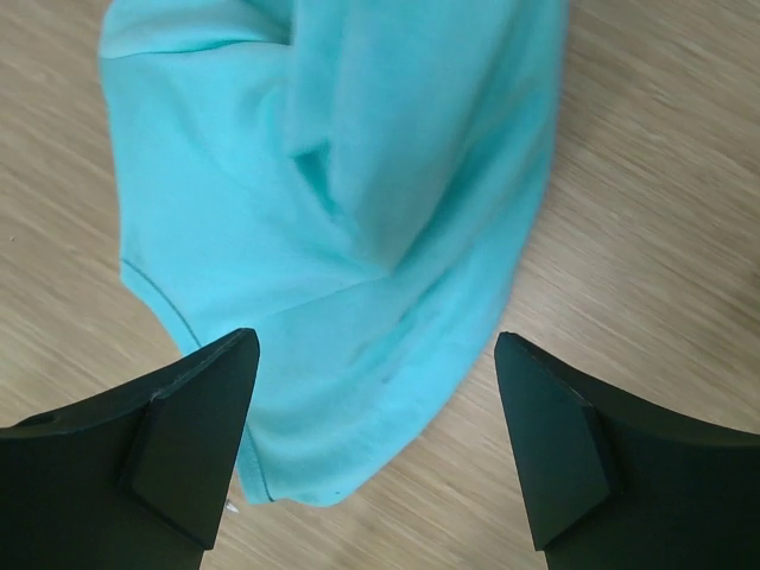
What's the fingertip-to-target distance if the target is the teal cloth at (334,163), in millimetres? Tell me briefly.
Right now, the teal cloth at (334,163) is 78 millimetres from the gripper tips.
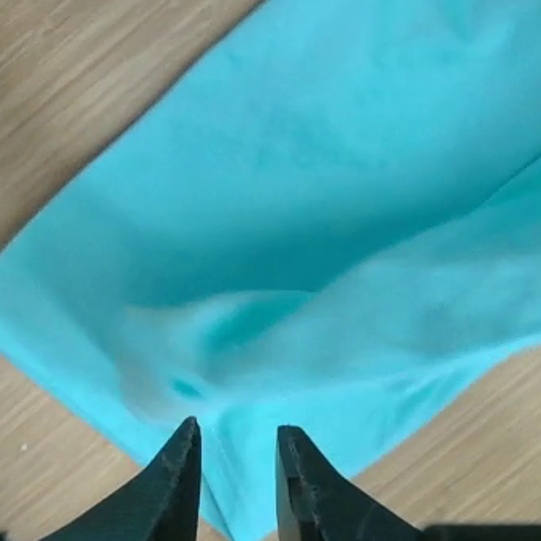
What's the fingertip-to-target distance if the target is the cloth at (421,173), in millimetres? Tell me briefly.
Right now, the cloth at (421,173) is 203 millimetres from the gripper tips.
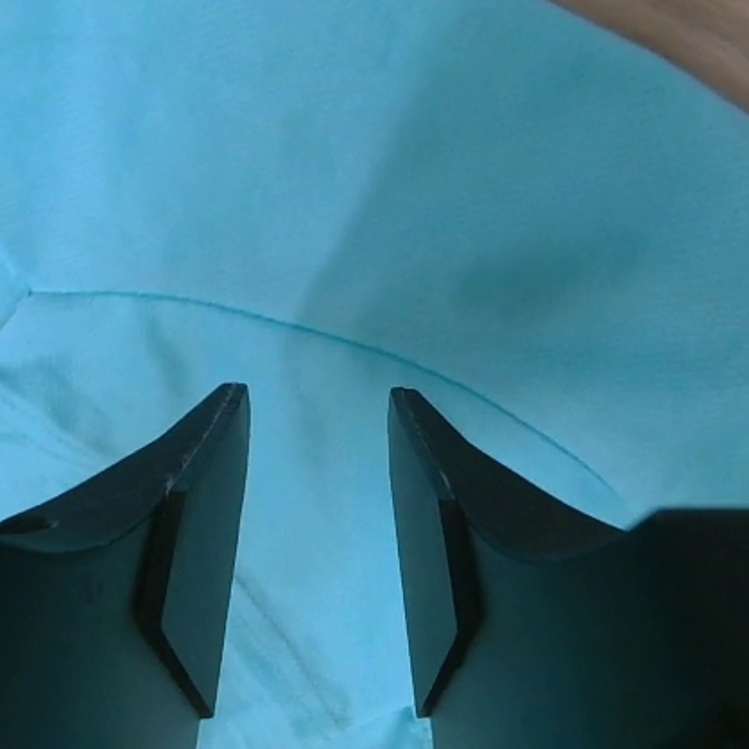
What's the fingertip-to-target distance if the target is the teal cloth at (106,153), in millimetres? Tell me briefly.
Right now, the teal cloth at (106,153) is 90 millimetres from the gripper tips.
